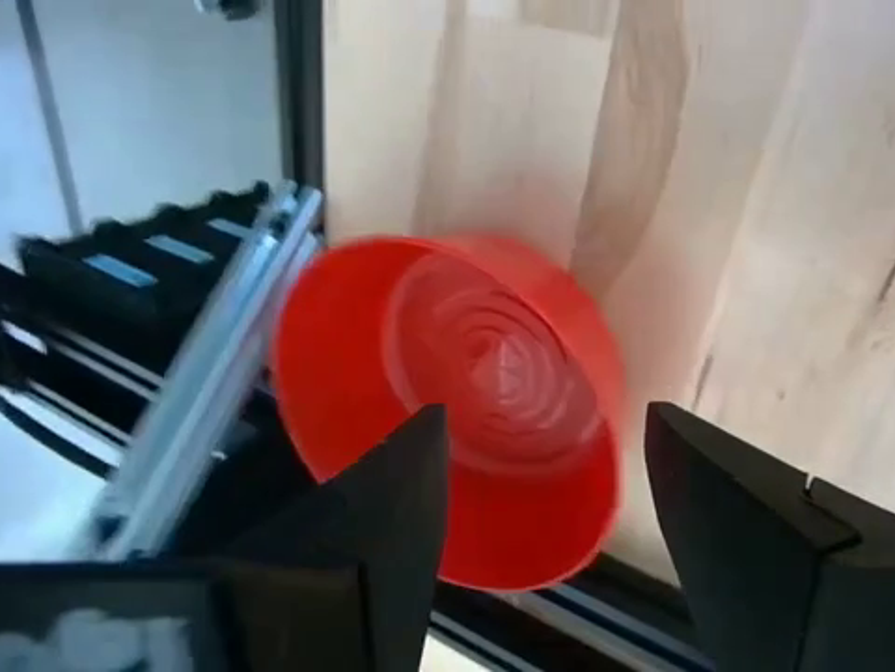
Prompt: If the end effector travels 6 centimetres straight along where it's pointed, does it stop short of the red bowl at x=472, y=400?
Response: Yes.

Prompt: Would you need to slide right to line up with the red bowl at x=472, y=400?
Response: No.

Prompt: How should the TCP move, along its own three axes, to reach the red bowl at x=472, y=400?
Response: 2.3 centimetres left, 4.7 centimetres down and 10.9 centimetres forward.

